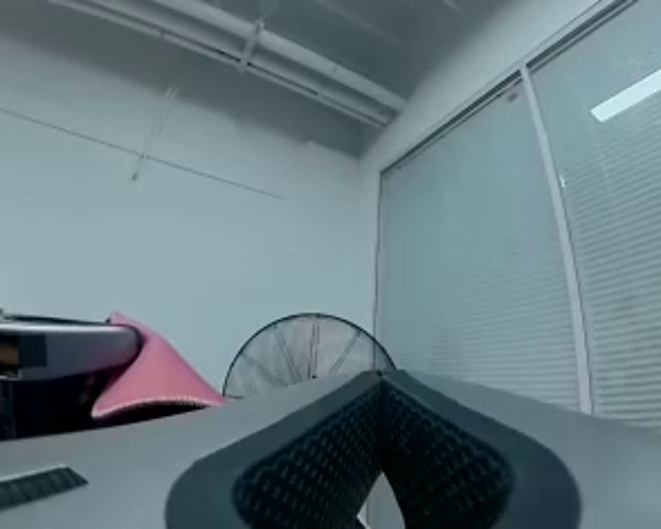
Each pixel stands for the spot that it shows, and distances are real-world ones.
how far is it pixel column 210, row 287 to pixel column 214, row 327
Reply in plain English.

I'd say 18 centimeters.

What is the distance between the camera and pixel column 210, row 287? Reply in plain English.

Approximately 154 centimeters.

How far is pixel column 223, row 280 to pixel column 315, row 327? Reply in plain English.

roughly 49 centimeters

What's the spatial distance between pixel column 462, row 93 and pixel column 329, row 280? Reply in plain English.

Estimated: 109 centimeters.

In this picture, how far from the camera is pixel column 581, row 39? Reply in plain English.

Roughly 75 centimeters from the viewpoint.

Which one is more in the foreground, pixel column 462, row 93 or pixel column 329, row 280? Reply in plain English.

pixel column 462, row 93

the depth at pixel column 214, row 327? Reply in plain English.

I'd say 152 centimeters.

